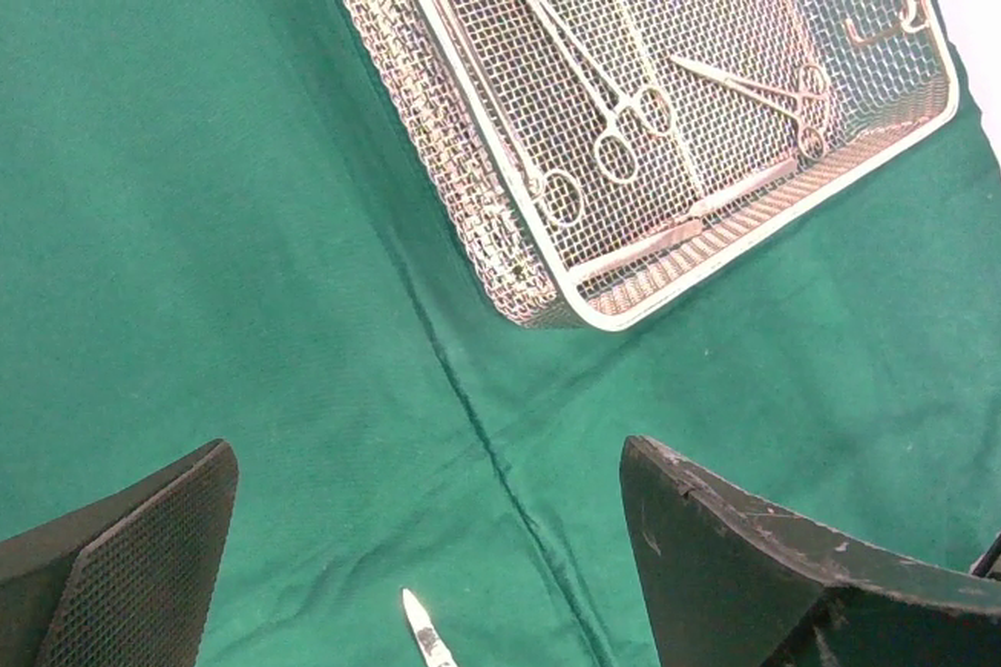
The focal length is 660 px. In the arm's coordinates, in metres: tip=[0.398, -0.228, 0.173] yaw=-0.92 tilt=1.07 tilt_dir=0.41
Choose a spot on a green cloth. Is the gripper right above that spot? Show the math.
Green cloth: pixel (117, 264)
Where the gripper would land: (287, 462)
Gap right in the image ≈ -0.073 m
Gap up in the image ≈ 0.078 m
Image right, in the arm's axes = (cos(yaw), sin(yaw)) = (cos(-0.92), sin(-0.92)) = (0.606, -0.796)
Image up, in the arm's axes = (-sin(yaw), cos(yaw)) = (0.796, 0.606)
Move = gap right * image right + gap up * image up = -0.073 * (0.606, -0.796) + 0.078 * (0.796, 0.606) = (0.018, 0.105) m
Goal = tip + move = (0.398, -0.228) + (0.018, 0.105) = (0.416, -0.123) m
Distance to move = sqrt(0.018^2 + 0.105^2) = 0.107 m
Lined up (within 0.02 m)? 0.107 >= 0.02, so no
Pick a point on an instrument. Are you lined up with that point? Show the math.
Instrument: pixel (437, 655)
Where the gripper would land: (287, 462)
Gap right in the image ≈ 0.073 m
Gap up in the image ≈ -0.089 m
Image right, in the arm's axes = (cos(yaw), sin(yaw)) = (cos(-0.92), sin(-0.92)) = (0.606, -0.796)
Image up, in the arm's axes = (-sin(yaw), cos(yaw)) = (0.796, 0.606)
Move = gap right * image right + gap up * image up = 0.073 * (0.606, -0.796) + (-0.089) * (0.796, 0.606) = (-0.027, -0.112) m
Goal = tip + move = (0.398, -0.228) + (-0.027, -0.112) = (0.371, -0.340) m
Distance to move = sqrt((-0.027)^2 + (-0.112)^2) = 0.115 m
Lined up (within 0.02 m)? 0.115 >= 0.02, so no
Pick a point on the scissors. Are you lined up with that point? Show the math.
Scissors: pixel (807, 100)
Where the gripper would land: (287, 462)
Gap right in the image ≈ 0.342 m
Gap up in the image ≈ 0.245 m
Image right, in the arm's axes = (cos(yaw), sin(yaw)) = (cos(-0.92), sin(-0.92)) = (0.606, -0.796)
Image up, in the arm's axes = (-sin(yaw), cos(yaw)) = (0.796, 0.606)
Move = gap right * image right + gap up * image up = 0.342 * (0.606, -0.796) + 0.245 * (0.796, 0.606) = (0.402, -0.124) m
Goal = tip + move = (0.398, -0.228) + (0.402, -0.124) = (0.800, -0.352) m
Distance to move = sqrt(0.402^2 + (-0.124)^2) = 0.421 m
Lined up (within 0.02 m)? 0.421 >= 0.02, so no
